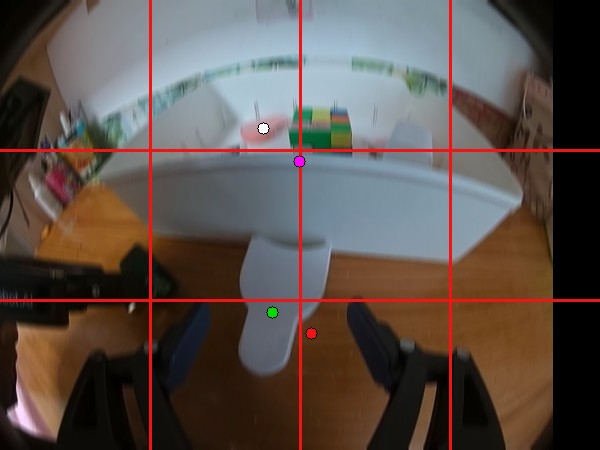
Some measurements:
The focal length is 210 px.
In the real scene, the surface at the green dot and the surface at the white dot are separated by 230 mm, point to point.
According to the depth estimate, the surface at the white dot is 249 mm from the camera.
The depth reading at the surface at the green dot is 119 mm.
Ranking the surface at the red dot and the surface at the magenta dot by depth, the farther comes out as the surface at the red dot.
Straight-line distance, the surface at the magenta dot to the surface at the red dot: 102 mm.
